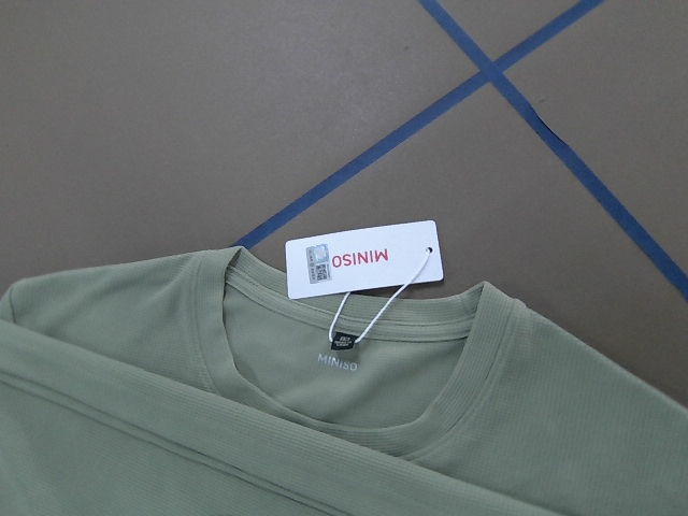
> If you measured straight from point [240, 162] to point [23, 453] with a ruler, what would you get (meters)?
0.240
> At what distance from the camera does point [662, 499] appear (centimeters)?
26.2
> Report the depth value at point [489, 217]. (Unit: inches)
12.4
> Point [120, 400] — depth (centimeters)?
32.1
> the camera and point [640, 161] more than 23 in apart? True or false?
false
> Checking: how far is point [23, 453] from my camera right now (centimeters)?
32.4
